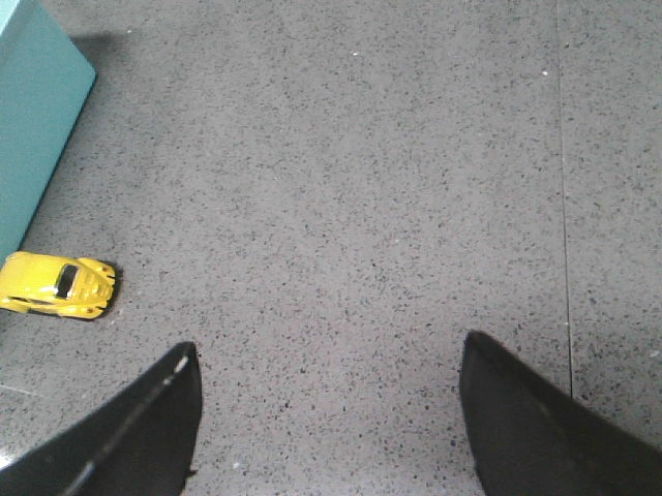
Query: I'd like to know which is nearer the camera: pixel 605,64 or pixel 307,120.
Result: pixel 605,64
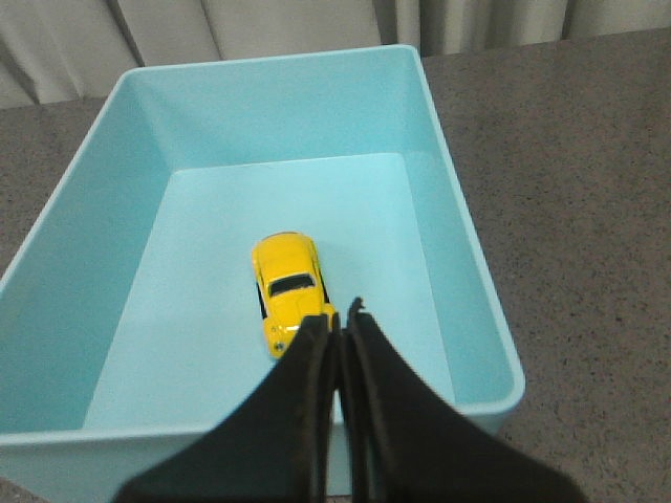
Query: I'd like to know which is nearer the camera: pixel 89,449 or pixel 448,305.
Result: pixel 89,449
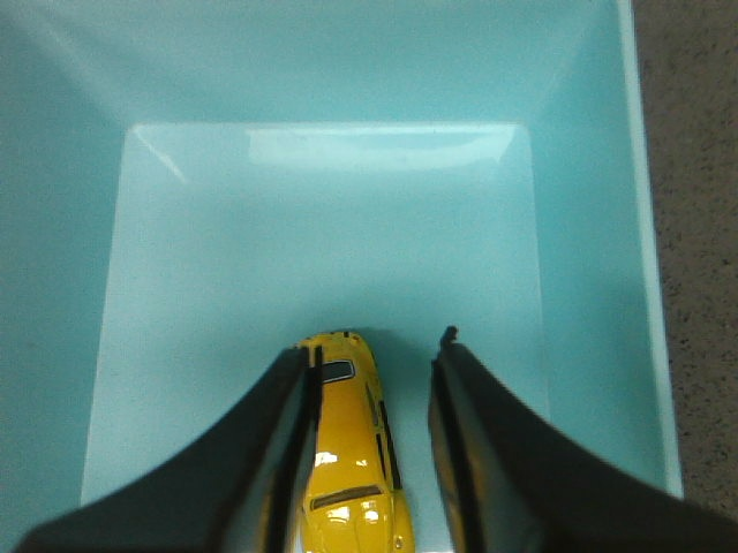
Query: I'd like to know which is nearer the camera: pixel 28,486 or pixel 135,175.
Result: pixel 28,486
